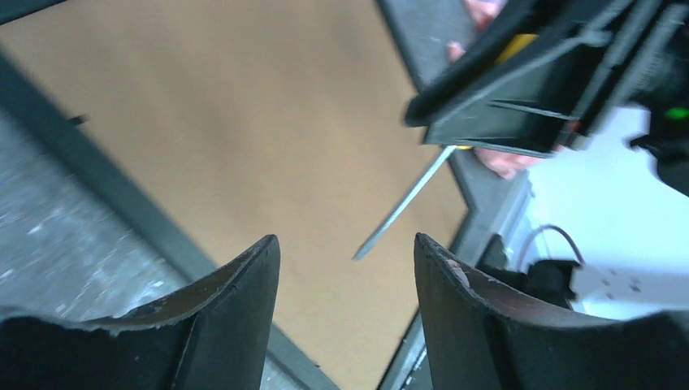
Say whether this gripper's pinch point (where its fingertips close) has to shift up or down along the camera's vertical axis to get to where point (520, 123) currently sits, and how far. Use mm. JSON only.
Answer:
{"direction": "up", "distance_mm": 58}

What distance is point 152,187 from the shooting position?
226 millimetres

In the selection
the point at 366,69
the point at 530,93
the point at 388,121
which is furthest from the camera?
the point at 388,121

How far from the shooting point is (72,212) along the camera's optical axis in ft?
0.694

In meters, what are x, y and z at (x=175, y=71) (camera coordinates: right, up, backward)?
(-0.118, 0.085, -0.236)

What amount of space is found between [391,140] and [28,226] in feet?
1.037

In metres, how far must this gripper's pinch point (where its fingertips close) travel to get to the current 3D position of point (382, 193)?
0.242

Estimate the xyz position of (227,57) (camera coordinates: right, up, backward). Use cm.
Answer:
(-9.2, 10.4, -26.1)

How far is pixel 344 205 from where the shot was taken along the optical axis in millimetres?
346

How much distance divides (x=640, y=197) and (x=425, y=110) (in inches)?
27.33

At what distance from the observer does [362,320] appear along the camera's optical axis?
0.361m

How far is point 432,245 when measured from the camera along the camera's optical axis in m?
0.121

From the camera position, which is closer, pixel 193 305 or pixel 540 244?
pixel 193 305

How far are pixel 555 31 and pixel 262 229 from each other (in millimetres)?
229

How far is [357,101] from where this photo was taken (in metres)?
0.362

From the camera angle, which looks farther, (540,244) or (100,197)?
(540,244)

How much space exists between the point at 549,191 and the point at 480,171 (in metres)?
0.273

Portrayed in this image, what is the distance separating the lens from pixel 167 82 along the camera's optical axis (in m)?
0.233

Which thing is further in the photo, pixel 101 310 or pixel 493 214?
pixel 493 214

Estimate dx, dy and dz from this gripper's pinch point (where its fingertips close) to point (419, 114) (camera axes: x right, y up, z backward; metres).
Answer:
(0.038, 0.062, -0.035)

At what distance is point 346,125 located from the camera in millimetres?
349

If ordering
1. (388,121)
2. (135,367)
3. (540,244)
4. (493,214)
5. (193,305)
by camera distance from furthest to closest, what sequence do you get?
(540,244)
(493,214)
(388,121)
(193,305)
(135,367)

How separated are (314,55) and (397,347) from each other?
1.064 feet

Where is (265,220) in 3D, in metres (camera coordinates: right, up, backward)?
(-0.068, -0.020, -0.283)

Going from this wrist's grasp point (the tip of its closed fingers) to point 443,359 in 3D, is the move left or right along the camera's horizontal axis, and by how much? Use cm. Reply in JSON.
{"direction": "right", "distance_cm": 2.9}

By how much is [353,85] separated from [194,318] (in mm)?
322

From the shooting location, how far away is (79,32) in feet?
0.654
